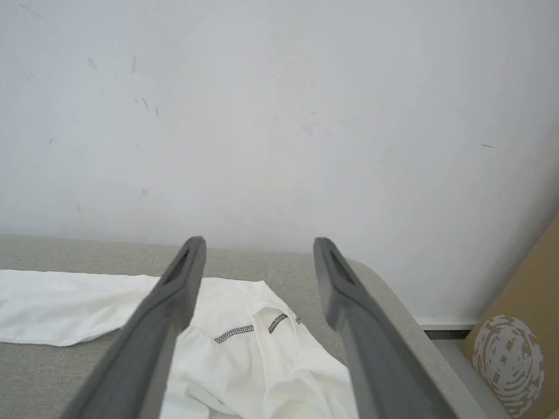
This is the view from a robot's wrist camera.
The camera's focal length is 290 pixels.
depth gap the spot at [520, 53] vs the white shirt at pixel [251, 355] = 22 centimeters
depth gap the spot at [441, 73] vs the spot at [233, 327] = 18 centimeters
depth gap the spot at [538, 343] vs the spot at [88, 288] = 31 centimeters
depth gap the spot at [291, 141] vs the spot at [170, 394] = 29 centimeters
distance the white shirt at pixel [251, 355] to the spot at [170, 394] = 9 centimeters
